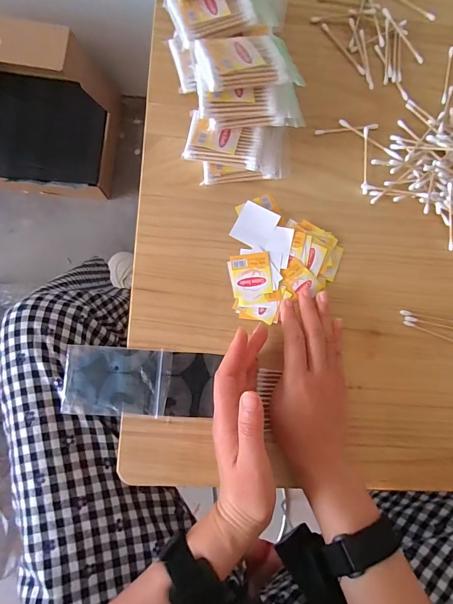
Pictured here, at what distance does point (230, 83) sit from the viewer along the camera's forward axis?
30.5 centimetres

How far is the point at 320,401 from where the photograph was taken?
305 mm

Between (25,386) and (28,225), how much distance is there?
0.648 metres

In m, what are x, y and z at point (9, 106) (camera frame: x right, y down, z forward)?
(-0.461, -0.416, 0.745)

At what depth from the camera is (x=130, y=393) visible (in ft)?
1.105

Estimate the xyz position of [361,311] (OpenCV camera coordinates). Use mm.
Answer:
(138, 10, 358)

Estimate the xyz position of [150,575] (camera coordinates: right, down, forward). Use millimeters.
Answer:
(-58, 210, 268)

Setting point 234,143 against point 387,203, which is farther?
point 387,203

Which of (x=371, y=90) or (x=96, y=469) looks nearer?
(x=96, y=469)

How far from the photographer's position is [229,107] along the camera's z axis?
316 mm

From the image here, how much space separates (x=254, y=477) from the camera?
0.255 meters

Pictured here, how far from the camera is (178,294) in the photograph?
1.161 feet

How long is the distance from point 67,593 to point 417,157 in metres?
0.537

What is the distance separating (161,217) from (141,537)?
0.311 meters

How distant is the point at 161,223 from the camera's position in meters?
0.358

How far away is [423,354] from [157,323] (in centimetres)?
27.7

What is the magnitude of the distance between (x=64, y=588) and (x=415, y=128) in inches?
22.26

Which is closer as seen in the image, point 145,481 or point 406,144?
point 145,481

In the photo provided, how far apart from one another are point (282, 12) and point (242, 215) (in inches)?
8.54

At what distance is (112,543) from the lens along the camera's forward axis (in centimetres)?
32.3

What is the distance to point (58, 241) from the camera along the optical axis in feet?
2.825
